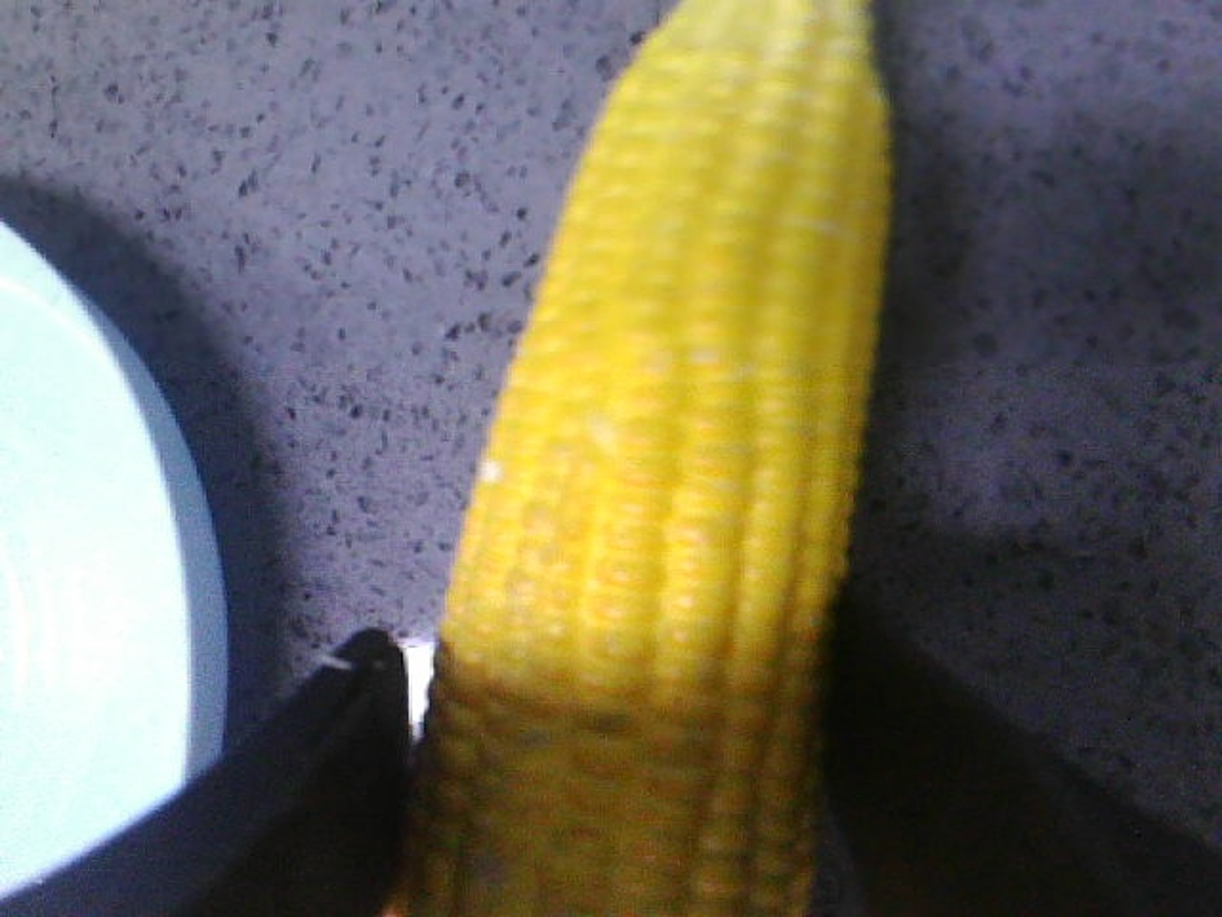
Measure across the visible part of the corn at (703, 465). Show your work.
Actual size ~ 4.4 cm
Endpoints: (490, 441), (854, 483)
Size in the image = sqrt((854 - 490)**2 + (483 - 441)**2) = 366 px
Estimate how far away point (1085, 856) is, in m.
0.065
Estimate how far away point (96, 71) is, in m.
0.188
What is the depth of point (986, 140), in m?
0.139
